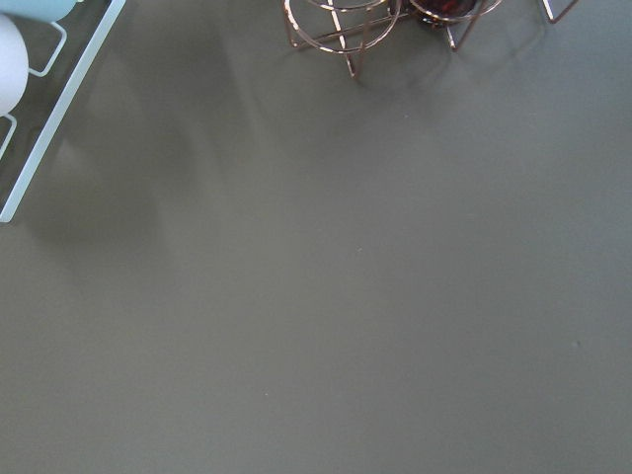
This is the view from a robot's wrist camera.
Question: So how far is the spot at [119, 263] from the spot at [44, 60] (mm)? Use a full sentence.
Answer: The real-world distance between the spot at [119, 263] and the spot at [44, 60] is approximately 188 mm.

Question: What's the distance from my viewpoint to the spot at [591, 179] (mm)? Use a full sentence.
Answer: Measured from the camera, the spot at [591, 179] is 390 mm away.

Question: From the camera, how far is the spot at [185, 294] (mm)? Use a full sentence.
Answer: The spot at [185, 294] appears at a camera distance of 388 mm.

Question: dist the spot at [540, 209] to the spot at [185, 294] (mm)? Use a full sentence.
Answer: The distance of the spot at [540, 209] from the spot at [185, 294] is about 309 mm.

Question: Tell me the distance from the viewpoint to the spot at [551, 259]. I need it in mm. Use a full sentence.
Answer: From the viewpoint of this photo, the spot at [551, 259] is 387 mm away.

